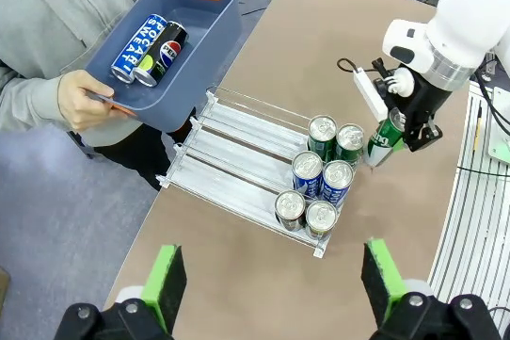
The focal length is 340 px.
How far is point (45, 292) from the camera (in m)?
1.429
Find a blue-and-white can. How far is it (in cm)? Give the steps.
Pixel: (339, 173)
Endpoints: (323, 177), (348, 188)
Span in the image = √((348 - 323)² + (188 - 177)²) = 27 px
Physical span ≈ 4.5 cm
Distance = focal length · physical span / span in the image = 340 · 4.5 / 27 = 56.7 cm
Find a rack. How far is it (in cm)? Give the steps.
Pixel: (242, 144)
Endpoints: (240, 216), (288, 111)
Span in the image = √((288 - 240)² + (216 - 111)²) = 115 px
Physical span ≈ 26.0 cm
Distance = focal length · physical span / span in the image = 340 · 26.0 / 115 = 76.9 cm
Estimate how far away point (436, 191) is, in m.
0.669
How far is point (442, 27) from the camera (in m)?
0.353
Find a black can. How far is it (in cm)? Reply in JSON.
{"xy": [169, 43], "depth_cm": 55.7}
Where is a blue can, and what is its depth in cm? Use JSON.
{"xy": [154, 24], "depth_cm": 56.9}
